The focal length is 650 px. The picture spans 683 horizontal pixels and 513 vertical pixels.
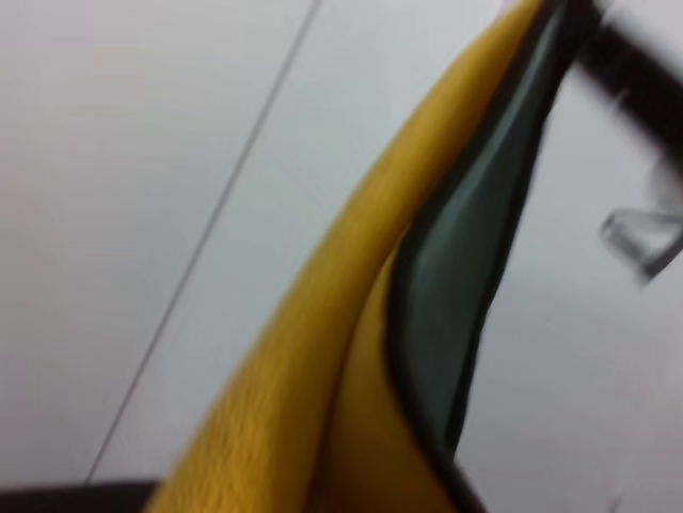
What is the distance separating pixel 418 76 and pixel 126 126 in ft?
1.503

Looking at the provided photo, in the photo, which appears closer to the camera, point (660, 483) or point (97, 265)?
point (97, 265)

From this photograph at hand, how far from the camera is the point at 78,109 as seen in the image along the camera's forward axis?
47.0 cm

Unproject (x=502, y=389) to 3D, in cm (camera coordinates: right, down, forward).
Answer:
(21.5, 16.7, 83.9)

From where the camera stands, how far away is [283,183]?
26.70 inches

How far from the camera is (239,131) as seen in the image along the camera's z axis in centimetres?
60.0

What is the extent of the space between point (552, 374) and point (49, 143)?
63.9 centimetres

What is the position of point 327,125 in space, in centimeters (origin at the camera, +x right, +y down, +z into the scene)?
(-0.8, -14.7, 71.3)

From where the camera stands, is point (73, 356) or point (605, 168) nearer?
point (73, 356)

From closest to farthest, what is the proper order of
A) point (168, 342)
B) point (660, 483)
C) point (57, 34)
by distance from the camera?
point (57, 34)
point (168, 342)
point (660, 483)

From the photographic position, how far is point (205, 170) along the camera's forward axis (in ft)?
1.895

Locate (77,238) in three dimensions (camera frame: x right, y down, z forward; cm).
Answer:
(-19.3, -1.5, 49.1)

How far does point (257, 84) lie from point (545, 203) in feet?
1.508

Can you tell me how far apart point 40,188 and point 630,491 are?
71.4 cm

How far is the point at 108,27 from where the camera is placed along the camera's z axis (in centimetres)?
48.0

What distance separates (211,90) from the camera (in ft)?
1.831

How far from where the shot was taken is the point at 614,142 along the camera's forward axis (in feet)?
2.856

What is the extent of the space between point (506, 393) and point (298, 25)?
515 millimetres

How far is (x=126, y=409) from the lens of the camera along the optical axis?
1.920 feet

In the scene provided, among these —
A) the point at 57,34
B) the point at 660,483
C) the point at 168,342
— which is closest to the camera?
the point at 57,34

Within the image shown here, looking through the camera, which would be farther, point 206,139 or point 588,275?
point 588,275

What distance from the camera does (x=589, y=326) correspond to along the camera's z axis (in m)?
0.825

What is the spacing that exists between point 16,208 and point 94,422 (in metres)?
0.201
